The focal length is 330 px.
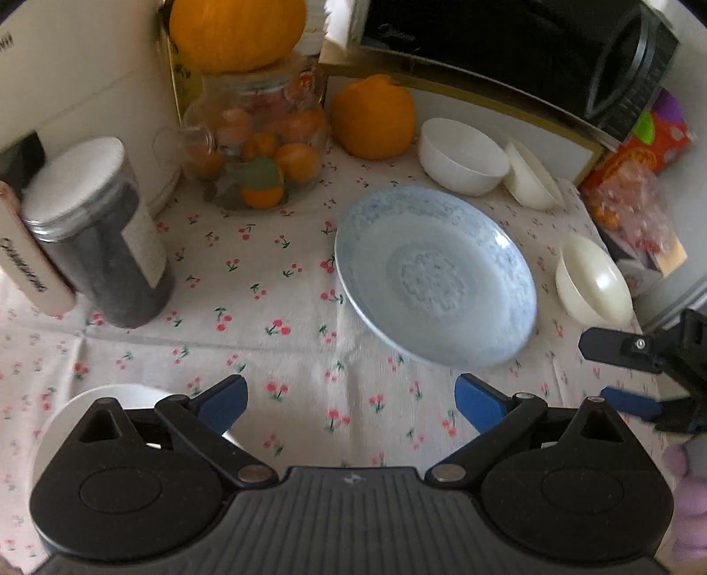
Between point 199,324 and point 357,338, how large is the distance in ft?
0.375

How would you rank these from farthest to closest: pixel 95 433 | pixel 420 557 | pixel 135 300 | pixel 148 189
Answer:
1. pixel 148 189
2. pixel 135 300
3. pixel 95 433
4. pixel 420 557

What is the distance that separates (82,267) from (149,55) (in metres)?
0.155

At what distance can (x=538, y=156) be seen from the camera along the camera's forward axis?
1.430 ft

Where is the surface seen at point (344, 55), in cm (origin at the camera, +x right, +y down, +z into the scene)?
(-0.8, -31.9, 33.9)

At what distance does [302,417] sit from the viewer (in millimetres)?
198

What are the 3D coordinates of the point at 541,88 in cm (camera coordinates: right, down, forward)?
(24.3, -27.1, 30.0)

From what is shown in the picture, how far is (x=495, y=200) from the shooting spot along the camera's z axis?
0.356 m

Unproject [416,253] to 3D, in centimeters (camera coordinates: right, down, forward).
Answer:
(5.7, -4.2, 27.8)

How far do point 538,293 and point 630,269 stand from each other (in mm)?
483

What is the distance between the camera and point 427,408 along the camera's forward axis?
0.217 meters

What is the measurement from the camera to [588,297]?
1.012ft

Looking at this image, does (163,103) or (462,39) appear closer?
(163,103)

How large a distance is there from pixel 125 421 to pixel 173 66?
357 mm

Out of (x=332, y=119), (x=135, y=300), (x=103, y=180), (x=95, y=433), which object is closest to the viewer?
(x=95, y=433)

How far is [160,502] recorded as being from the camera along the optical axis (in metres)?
0.045

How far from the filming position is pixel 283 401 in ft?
0.660

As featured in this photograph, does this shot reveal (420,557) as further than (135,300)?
No

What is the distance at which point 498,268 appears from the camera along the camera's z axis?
28.5cm

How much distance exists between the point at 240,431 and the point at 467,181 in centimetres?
30.7

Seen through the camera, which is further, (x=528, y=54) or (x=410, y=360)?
(x=528, y=54)

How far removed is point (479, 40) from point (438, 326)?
0.317 m

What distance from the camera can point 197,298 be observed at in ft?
0.742
